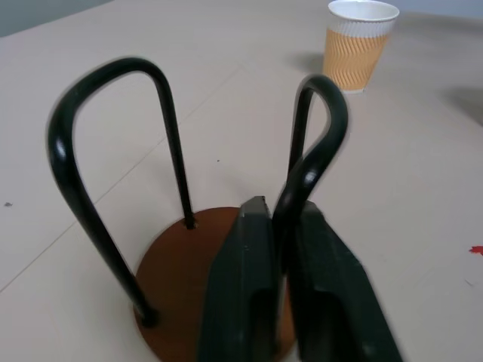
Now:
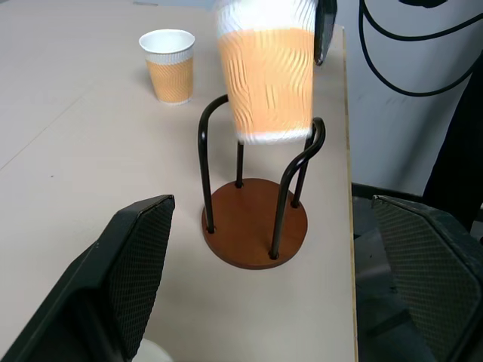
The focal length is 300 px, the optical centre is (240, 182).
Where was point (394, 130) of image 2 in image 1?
out of view
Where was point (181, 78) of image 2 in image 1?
[365, 60]
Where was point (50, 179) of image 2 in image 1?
[209, 165]
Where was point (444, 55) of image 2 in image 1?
out of view
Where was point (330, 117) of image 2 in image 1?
out of view
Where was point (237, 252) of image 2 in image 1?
out of view
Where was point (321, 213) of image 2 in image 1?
out of view
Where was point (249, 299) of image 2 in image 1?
out of view
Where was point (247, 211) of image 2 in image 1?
out of view
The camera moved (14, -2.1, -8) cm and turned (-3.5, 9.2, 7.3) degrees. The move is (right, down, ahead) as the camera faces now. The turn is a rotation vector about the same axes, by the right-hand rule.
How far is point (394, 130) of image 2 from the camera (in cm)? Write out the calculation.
Same point in image 1: out of view, so can't triangulate
Depth ≈ 92.8 cm
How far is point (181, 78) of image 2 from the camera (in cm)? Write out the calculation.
Same point in image 1: (365, 60)
Lens distortion: small
Without the rotation = (365, 60) rotated by (3.5, -9.2, -7.3) degrees = (297, 33)
Parallax in x = 297 - 181 = 116 px
Pixels from centre = 297 - 240 = 57 px
Depth = (focal length · move right - pixels from centre · move ahead) / parallax = (300 · 14 - 57 · (-8)) / 116 = (4200 - (-456)) / 116 = 4656 / 116 = 40.1 cm
